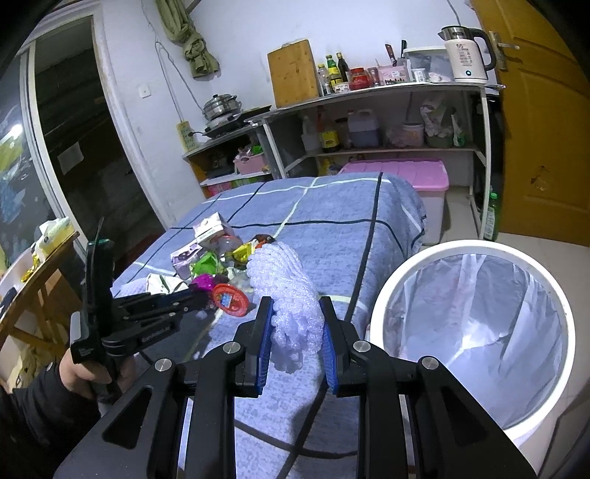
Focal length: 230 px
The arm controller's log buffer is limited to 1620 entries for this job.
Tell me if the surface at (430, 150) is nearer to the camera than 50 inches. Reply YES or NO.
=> YES
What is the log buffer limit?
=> The log buffer is limited to 1620 entries.
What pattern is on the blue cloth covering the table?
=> Crossing dark and light lines
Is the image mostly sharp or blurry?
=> Sharp
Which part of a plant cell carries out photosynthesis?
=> The chloroplast
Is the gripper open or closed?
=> The gripper is partly open, with its fingers on either side of a pale fluffy object.
